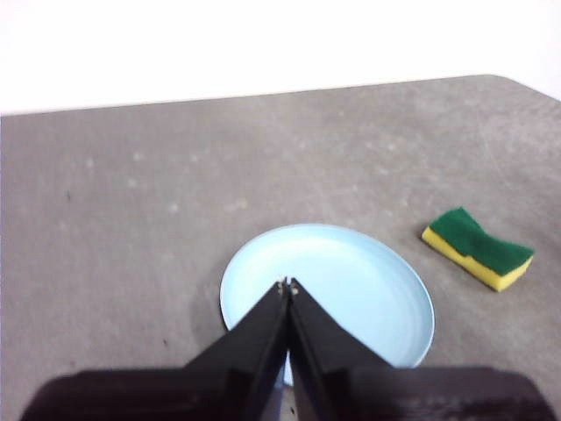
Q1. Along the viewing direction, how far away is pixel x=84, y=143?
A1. About 60.8 cm

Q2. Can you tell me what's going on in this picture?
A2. A dark gripper reaches over a pale blue plate on a brownish-grey tabletop, with a green and yellow sponge lying off to the right.

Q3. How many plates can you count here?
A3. Just one.

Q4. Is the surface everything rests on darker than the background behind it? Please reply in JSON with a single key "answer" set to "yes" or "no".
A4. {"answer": "yes"}

